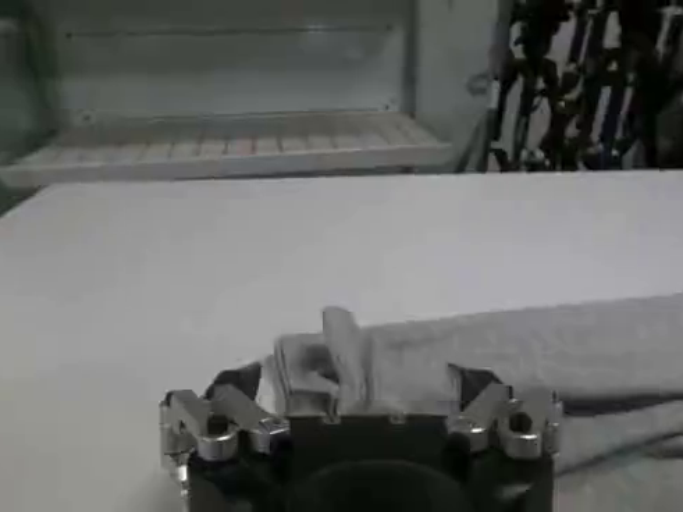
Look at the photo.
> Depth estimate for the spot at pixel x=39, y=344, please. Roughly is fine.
~30 cm
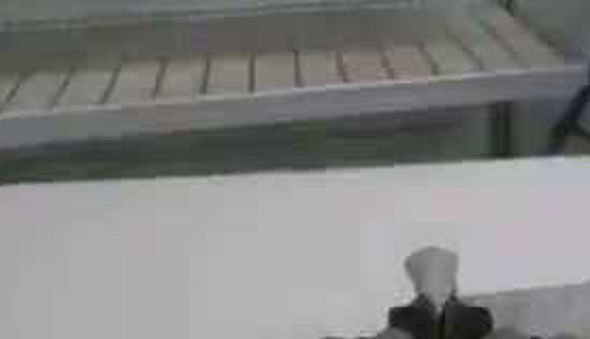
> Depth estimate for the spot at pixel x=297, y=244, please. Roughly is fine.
~44 cm
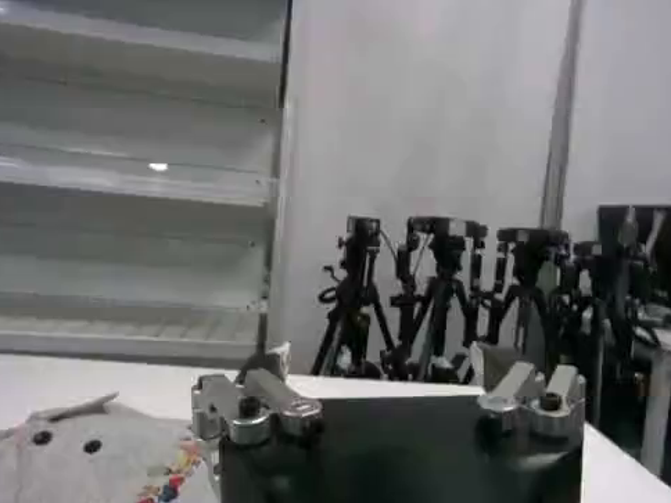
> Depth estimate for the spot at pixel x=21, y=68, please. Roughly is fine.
~142 cm
